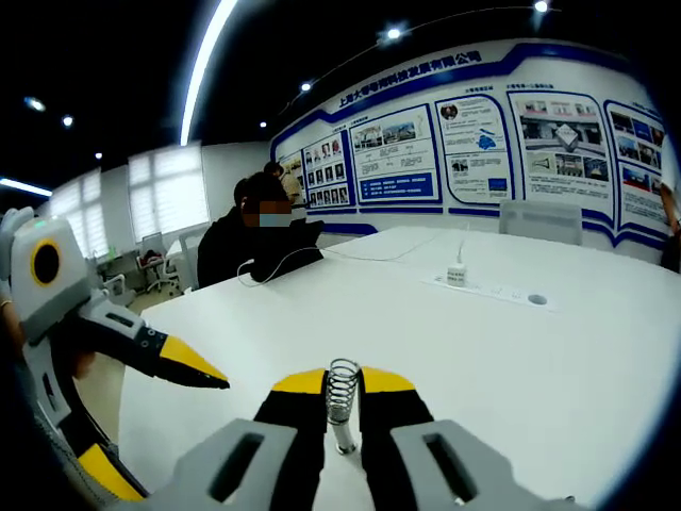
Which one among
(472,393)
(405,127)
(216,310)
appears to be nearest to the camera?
(472,393)

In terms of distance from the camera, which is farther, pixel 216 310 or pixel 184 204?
pixel 184 204

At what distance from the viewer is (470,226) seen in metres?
1.919

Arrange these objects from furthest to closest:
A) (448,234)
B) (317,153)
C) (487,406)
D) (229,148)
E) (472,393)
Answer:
(229,148)
(317,153)
(448,234)
(472,393)
(487,406)

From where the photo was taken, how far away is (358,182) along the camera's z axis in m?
2.834

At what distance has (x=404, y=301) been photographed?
37.1cm

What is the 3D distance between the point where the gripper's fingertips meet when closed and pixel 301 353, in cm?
16.4

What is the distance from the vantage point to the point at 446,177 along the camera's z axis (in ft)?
6.335

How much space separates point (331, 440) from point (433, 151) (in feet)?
7.774

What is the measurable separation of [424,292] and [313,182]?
3.488 meters

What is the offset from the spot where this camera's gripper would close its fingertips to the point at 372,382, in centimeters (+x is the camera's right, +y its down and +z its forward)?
(0.8, -1.0, -3.9)

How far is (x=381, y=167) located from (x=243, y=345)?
259.6 cm

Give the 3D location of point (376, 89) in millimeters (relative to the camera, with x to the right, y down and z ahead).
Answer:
(382, -2094, 2094)

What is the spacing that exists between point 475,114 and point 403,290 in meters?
2.055

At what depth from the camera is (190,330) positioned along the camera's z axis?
33.1 centimetres

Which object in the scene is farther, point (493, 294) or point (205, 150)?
point (205, 150)

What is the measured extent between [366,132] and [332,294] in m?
2.633

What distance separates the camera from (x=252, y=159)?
13.592 feet

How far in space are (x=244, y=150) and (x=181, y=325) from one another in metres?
4.765

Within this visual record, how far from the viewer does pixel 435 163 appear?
1.964 metres

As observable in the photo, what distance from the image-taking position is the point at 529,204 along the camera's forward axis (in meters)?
0.711

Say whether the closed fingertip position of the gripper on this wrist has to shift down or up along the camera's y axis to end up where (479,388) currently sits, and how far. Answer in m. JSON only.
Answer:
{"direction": "down", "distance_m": 0.063}

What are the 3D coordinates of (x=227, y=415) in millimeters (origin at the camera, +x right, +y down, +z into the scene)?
(-119, 155, 165)

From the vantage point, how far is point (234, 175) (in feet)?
12.920

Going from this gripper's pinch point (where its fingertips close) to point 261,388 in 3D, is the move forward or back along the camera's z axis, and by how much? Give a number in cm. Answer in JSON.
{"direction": "forward", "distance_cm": 8.3}

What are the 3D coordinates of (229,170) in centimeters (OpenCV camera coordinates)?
(-234.3, -187.6, 384.4)

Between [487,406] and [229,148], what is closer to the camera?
[487,406]
